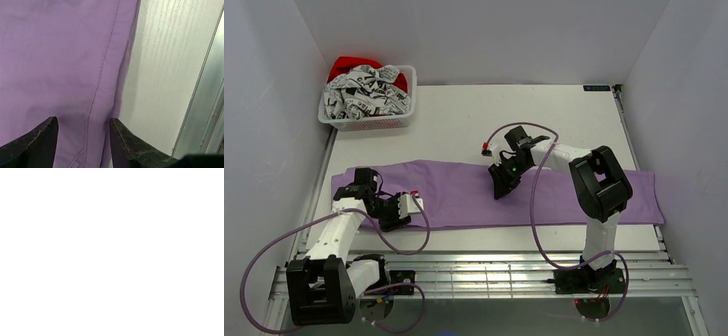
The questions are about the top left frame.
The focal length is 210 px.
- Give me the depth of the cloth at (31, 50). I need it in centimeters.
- around 16.1 cm
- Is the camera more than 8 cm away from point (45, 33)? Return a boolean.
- true
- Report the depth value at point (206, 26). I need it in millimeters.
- around 171 mm
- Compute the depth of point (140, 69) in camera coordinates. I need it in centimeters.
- around 17.7 cm
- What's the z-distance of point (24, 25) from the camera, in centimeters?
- around 15.7 cm
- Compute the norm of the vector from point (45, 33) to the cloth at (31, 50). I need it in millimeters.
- around 17 mm
